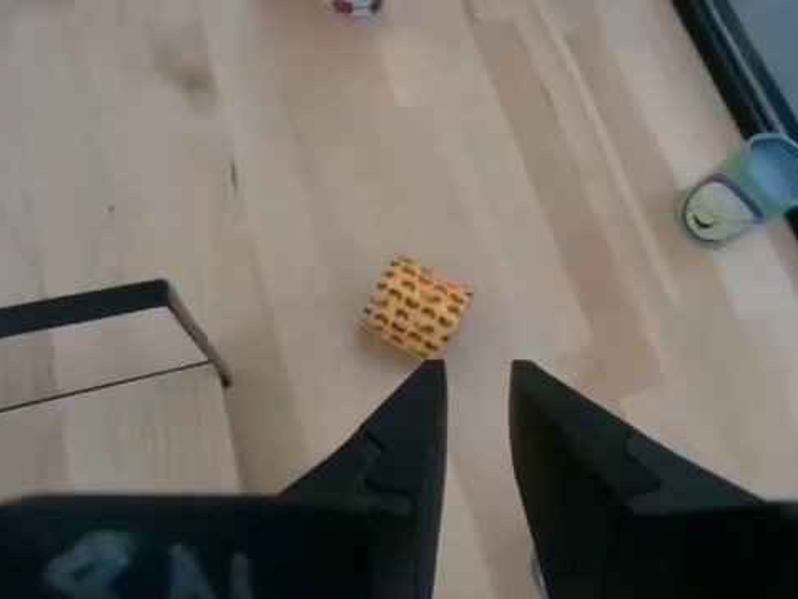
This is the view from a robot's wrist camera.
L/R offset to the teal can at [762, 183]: 252 mm right
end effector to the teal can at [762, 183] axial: 318 mm
